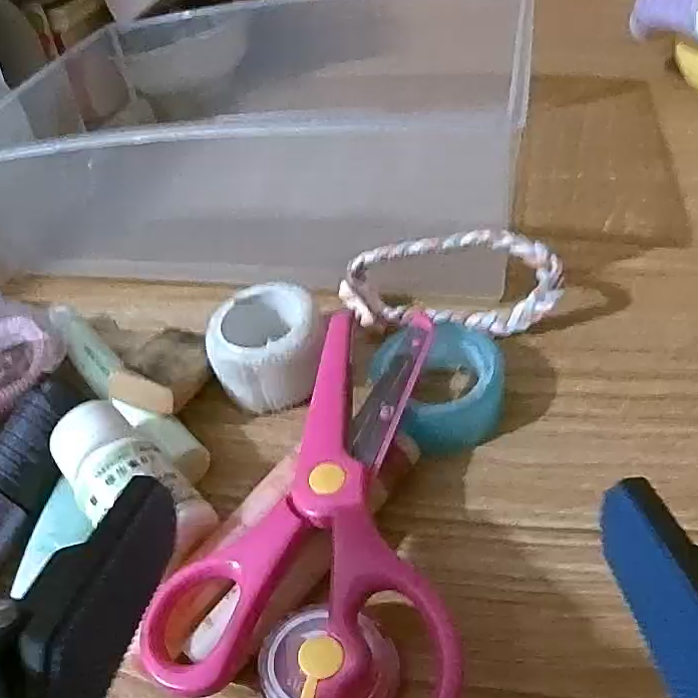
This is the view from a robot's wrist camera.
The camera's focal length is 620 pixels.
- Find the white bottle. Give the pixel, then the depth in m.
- 117,452, 0.151 meters
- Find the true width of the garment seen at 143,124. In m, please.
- I can't see the garment here.
